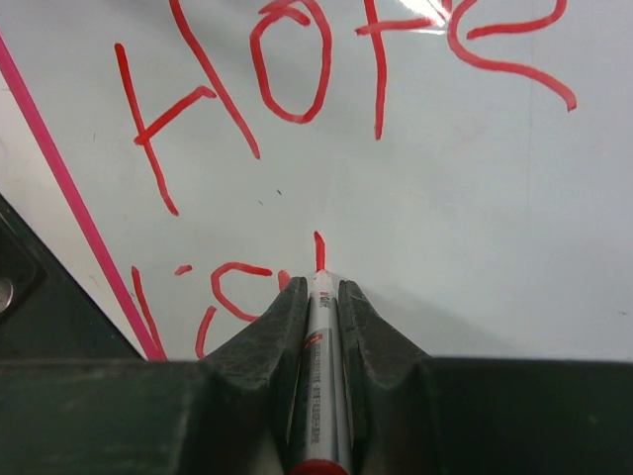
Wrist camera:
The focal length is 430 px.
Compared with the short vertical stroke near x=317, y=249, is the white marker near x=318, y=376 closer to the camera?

Yes.

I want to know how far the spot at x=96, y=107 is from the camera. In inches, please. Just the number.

6.4

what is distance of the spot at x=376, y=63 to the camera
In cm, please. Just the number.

15.2

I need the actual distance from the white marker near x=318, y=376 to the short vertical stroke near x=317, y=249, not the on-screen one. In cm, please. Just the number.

9.0

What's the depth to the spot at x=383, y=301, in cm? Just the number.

18.8

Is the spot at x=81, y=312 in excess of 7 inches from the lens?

Yes.

